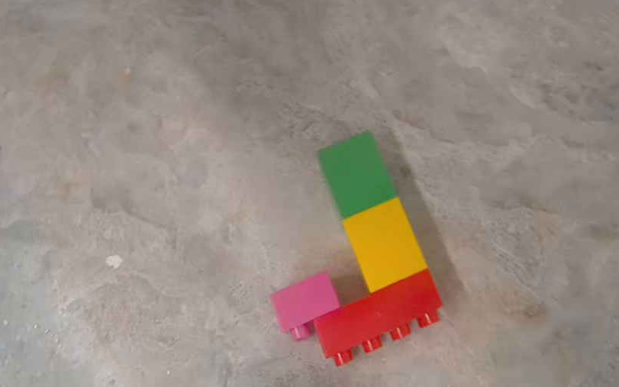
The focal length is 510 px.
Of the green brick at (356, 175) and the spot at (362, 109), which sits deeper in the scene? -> spot at (362, 109)
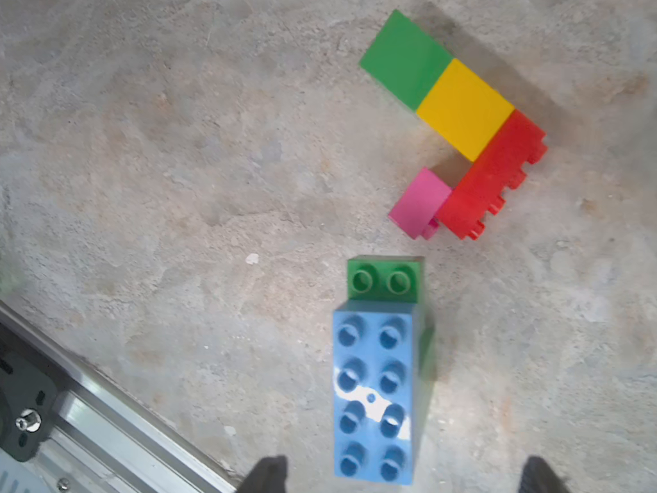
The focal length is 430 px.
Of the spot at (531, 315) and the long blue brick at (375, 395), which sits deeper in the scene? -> spot at (531, 315)
